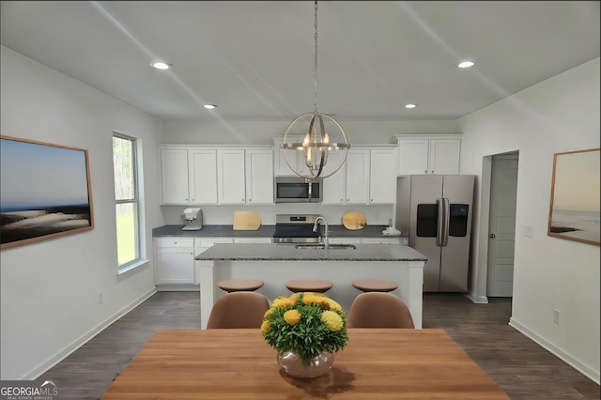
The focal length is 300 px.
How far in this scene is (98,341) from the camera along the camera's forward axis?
114 inches

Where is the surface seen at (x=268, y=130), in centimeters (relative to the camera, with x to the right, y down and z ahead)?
(-52, -113, 475)

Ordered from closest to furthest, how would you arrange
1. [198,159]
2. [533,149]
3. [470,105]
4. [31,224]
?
[533,149] < [31,224] < [470,105] < [198,159]

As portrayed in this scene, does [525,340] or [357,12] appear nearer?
[357,12]

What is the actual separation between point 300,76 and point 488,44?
145 cm

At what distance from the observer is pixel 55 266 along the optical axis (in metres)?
2.39

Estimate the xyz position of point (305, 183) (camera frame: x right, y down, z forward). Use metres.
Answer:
(0.08, -0.25, 4.45)

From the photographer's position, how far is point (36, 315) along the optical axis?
4.64ft

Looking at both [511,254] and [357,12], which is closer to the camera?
[357,12]

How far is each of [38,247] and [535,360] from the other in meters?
4.16

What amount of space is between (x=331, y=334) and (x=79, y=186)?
8.66ft

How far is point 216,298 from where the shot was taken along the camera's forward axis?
2783 millimetres

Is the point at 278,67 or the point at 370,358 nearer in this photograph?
the point at 370,358

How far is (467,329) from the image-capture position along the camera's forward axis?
3.20m

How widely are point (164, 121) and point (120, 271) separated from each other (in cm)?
242

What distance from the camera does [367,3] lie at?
1479 millimetres

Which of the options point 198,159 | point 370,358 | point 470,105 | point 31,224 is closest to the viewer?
point 370,358

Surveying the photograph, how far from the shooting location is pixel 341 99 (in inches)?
134

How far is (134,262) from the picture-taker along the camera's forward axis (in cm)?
389

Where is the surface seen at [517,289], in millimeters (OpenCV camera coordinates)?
(1085, 448, 1473)

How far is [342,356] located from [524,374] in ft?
6.71

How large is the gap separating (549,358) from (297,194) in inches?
136

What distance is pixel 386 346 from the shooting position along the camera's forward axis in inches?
59.1
